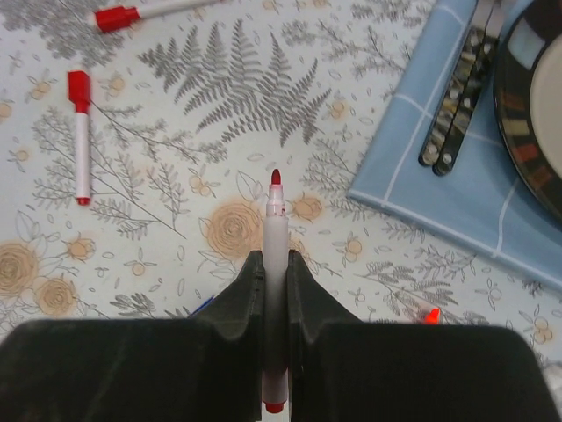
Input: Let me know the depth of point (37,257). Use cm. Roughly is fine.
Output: I'd estimate 26 centimeters.
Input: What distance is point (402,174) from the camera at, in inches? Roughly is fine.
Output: Approximately 10 inches.
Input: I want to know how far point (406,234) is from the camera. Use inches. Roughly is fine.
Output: Point (406,234) sits about 10 inches away.
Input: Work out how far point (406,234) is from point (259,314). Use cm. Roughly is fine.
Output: About 20 centimeters apart.
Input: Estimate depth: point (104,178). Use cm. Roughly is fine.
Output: The camera is 26 centimeters from point (104,178).
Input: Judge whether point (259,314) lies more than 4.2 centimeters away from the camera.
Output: Yes.
